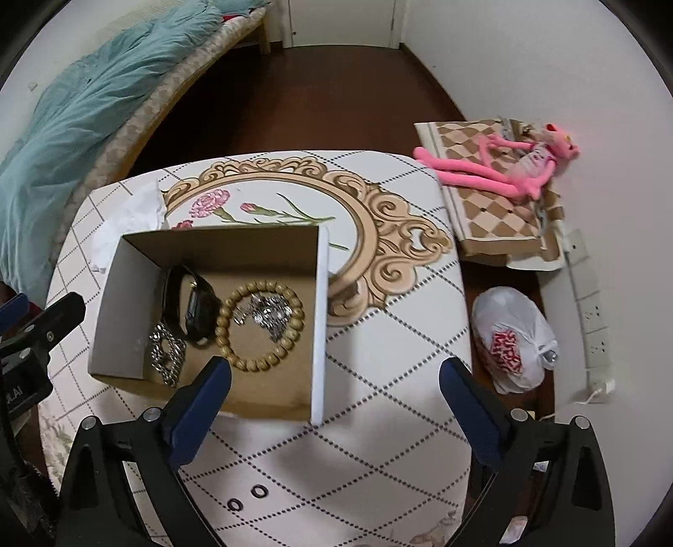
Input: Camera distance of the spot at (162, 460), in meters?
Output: ~0.045 m
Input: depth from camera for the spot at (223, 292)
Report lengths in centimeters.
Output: ~21.6 cm
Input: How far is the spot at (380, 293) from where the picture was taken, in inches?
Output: ~8.7 in
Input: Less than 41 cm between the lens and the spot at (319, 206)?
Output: yes
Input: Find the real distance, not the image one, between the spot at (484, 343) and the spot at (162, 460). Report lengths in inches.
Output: ~25.3 in
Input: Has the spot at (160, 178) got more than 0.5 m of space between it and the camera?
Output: no
